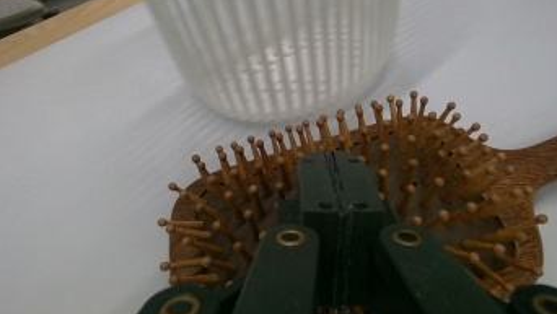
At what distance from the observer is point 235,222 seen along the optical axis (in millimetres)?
120

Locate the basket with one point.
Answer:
(272, 38)

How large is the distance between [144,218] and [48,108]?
4.57 inches

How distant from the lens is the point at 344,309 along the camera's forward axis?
8.8 centimetres

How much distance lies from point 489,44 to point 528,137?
7.5 cm

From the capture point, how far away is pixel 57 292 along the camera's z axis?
0.145 meters

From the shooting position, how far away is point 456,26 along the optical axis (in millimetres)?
222

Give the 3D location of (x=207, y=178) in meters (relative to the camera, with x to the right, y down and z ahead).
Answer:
(-0.025, 0.008, 0.128)

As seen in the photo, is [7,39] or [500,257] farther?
[7,39]

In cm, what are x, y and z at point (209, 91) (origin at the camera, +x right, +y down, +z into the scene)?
(-3.5, -3.3, 18.0)

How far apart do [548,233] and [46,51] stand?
1.058 feet

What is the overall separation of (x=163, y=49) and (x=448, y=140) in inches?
7.68

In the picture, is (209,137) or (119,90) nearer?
(209,137)

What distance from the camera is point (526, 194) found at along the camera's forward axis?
0.111 metres

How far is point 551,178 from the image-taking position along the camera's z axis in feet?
0.431

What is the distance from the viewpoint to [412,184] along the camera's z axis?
12.1cm

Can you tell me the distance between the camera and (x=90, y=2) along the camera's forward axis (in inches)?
13.46

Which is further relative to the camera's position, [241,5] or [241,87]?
[241,87]
